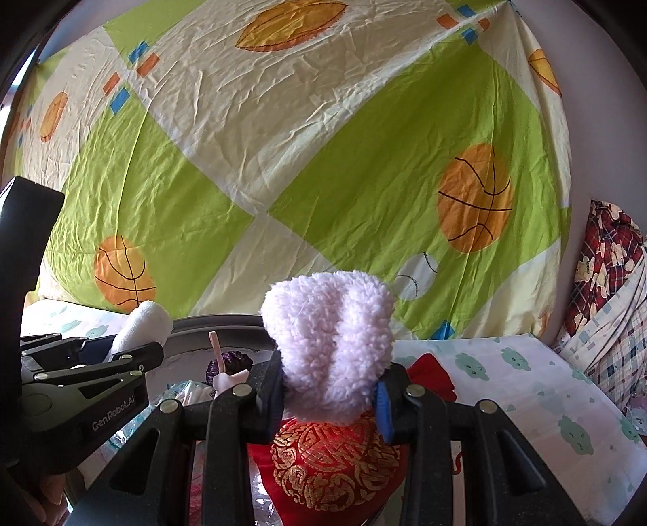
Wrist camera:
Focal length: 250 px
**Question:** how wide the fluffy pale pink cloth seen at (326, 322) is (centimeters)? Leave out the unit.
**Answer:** 4.7

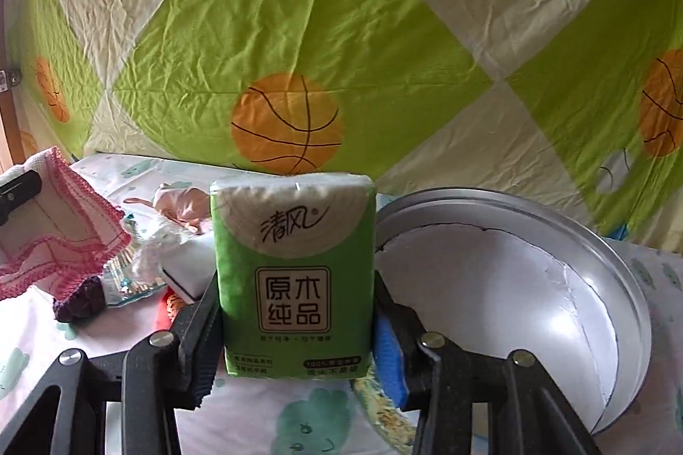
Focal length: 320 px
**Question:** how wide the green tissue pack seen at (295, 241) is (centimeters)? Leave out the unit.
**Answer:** 4.7

